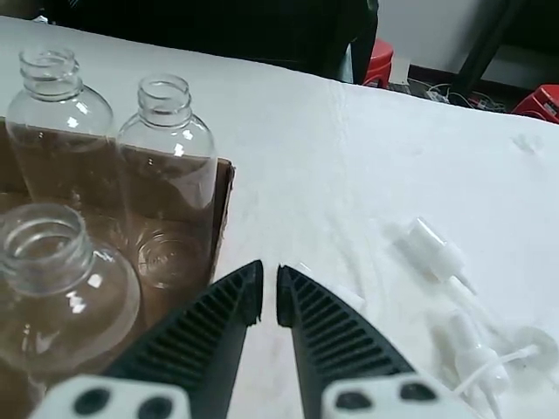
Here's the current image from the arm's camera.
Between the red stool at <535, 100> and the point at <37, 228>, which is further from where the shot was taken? red stool at <535, 100>
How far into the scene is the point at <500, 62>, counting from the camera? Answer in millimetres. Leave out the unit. 1867
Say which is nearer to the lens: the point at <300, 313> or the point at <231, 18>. point at <300, 313>
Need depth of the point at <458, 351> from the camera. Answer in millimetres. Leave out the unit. 210
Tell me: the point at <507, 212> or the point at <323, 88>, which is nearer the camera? point at <507, 212>
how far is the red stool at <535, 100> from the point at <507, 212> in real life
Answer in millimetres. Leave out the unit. 1225
